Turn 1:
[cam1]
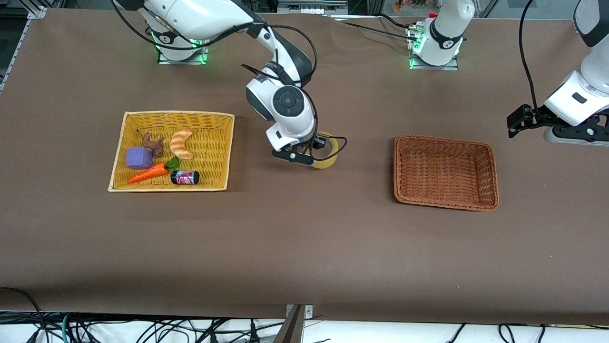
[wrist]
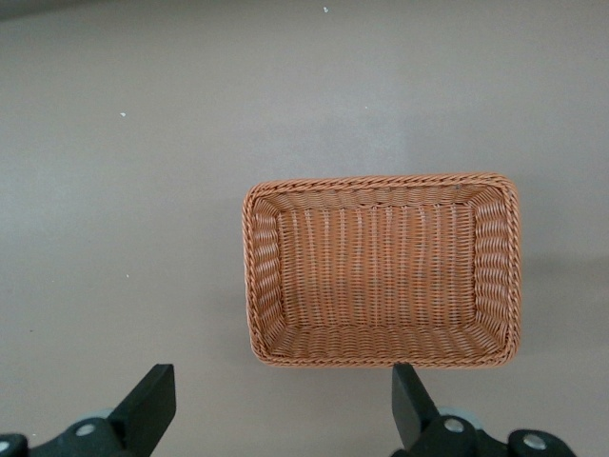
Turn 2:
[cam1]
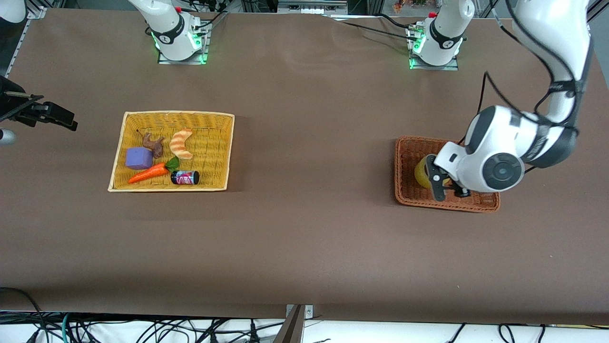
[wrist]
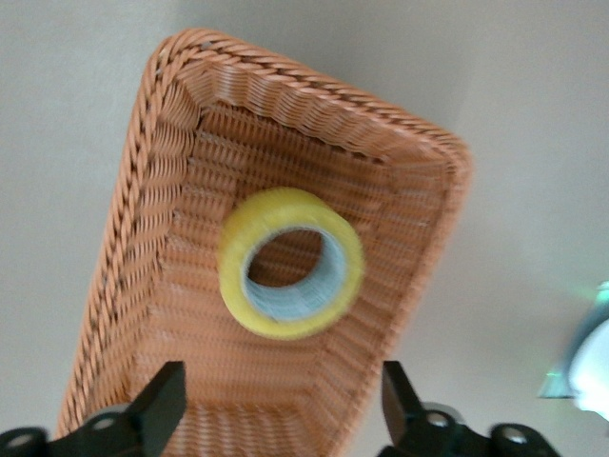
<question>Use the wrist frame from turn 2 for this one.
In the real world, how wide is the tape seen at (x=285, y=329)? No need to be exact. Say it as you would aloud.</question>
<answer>Eleven centimetres</answer>
